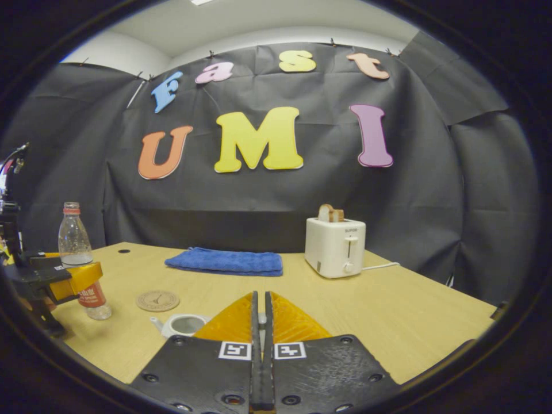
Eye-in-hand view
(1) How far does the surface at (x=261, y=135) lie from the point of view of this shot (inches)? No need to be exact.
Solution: The camera is 28 in from the surface at (x=261, y=135).
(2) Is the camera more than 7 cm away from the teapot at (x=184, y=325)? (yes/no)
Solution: yes
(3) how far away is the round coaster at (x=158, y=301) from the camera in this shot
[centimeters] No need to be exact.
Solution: Its depth is about 27 cm.
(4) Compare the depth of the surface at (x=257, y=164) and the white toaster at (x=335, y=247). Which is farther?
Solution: The surface at (x=257, y=164) is farther.
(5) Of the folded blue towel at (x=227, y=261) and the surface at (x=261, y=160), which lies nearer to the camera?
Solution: It looks like the folded blue towel at (x=227, y=261) is nearer.
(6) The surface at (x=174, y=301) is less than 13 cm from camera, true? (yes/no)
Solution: no
